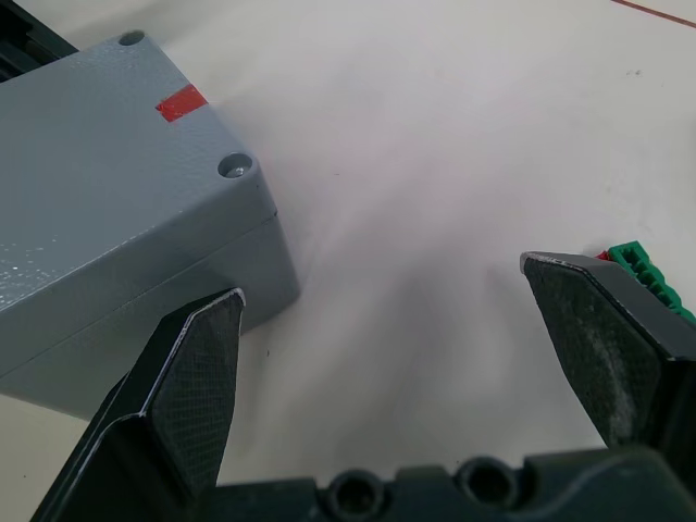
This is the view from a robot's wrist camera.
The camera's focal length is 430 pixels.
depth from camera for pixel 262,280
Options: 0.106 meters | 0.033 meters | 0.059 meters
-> 0.106 meters
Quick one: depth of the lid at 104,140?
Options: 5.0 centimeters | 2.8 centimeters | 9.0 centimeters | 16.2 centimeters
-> 9.0 centimeters
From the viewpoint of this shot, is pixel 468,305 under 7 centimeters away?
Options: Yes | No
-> No
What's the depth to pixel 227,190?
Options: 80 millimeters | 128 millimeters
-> 80 millimeters
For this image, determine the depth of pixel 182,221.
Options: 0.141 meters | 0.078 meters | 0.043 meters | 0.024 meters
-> 0.078 meters
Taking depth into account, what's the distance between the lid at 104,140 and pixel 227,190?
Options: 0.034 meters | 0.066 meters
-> 0.034 meters
